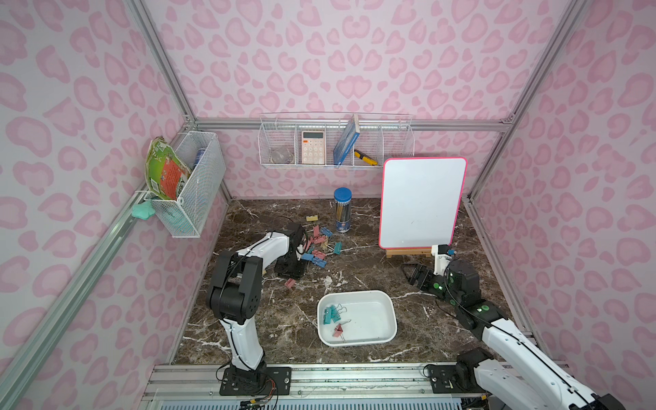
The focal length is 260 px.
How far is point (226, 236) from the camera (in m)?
1.095
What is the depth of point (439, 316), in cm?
86.8
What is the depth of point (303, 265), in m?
0.879
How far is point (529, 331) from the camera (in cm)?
86.3
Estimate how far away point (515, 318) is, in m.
0.869
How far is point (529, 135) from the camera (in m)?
0.915
